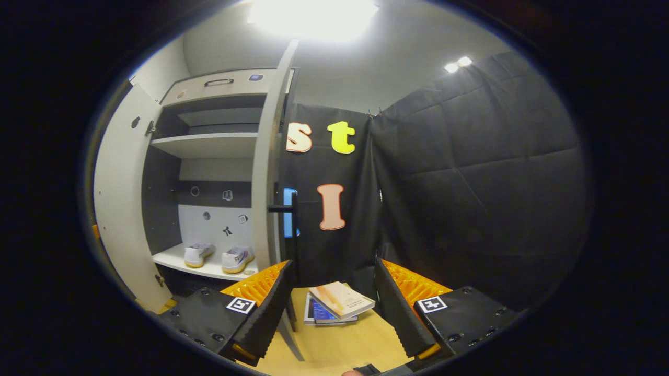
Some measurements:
How far apart are the point at (461,133) and the point at (334,166) in real space, point to point?
80.6 cm
What's the depth of the point at (357,176) in this frame?
114.7 cm
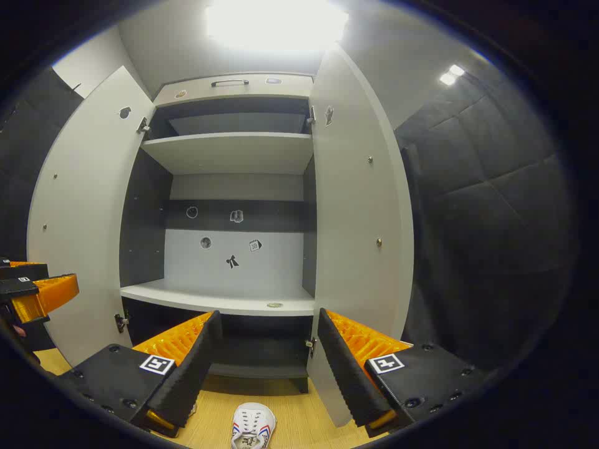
How far apart are the point at (279,156) and the point at (324,304) in real space, point to point?
46.0 cm
What's the depth of the point at (312,134) in this frame?
44.5 cm
